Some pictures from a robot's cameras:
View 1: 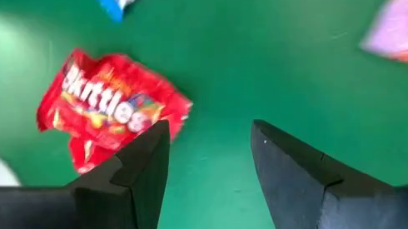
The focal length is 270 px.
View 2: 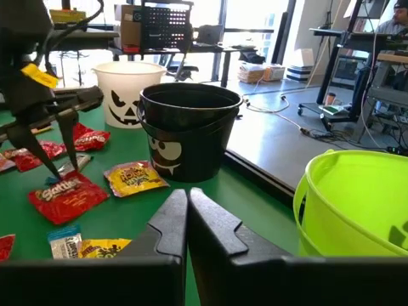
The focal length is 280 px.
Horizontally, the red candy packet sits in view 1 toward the left.
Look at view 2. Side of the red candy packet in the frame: left.
